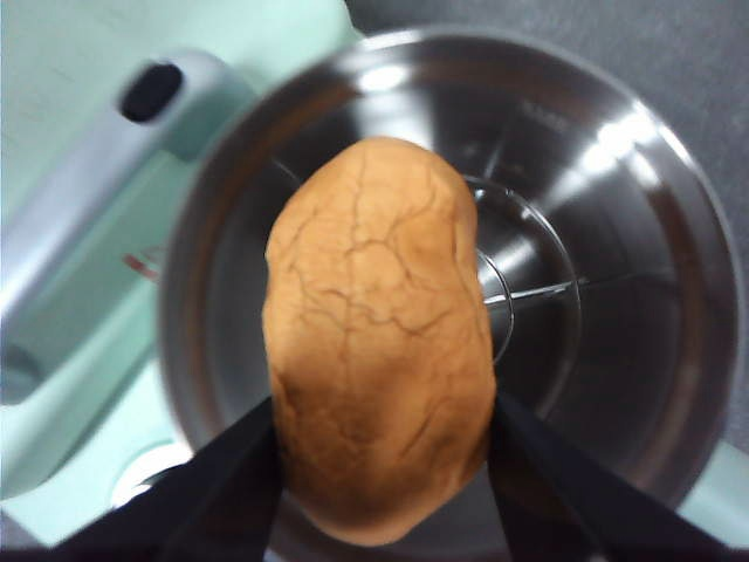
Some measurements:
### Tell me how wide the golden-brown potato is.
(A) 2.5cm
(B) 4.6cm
(B) 4.6cm

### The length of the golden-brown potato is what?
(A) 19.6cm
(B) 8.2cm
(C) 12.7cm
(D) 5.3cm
(B) 8.2cm

